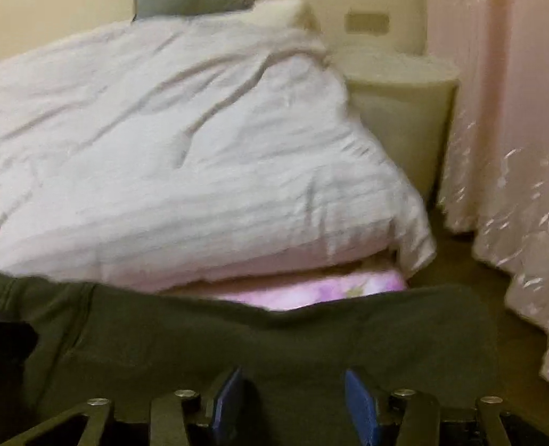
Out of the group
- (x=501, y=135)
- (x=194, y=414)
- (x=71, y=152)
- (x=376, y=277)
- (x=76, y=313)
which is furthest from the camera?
(x=501, y=135)

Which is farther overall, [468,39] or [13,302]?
[468,39]

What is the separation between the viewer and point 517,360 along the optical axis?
812 millimetres

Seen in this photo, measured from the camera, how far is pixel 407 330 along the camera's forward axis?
0.497 feet

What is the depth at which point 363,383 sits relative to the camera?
0.338 ft

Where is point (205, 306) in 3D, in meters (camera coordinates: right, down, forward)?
(-0.031, 0.037, 0.171)

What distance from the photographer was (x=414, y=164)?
1.298 m

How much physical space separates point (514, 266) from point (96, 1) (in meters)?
1.623

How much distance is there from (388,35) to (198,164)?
1.334 metres

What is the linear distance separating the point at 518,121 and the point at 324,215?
71.3 centimetres

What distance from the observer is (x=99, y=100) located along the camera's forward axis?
723mm

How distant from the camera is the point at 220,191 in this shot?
1.296 feet

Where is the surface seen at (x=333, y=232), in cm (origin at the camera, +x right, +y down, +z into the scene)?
(5.8, 0.9, 39.3)

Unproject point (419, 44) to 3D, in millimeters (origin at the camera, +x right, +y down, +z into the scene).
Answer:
(578, -753, 1447)

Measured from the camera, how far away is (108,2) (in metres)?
1.209

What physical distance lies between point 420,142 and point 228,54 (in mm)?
758

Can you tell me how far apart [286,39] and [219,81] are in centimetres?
34.7

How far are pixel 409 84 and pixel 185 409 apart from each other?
1.219m

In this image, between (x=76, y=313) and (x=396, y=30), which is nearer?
(x=76, y=313)

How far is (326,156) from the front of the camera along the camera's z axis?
42.0cm

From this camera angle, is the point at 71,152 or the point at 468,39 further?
the point at 468,39

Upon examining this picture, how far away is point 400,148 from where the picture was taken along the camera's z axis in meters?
1.260

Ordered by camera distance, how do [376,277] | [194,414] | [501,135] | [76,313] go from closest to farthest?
[194,414]
[76,313]
[376,277]
[501,135]
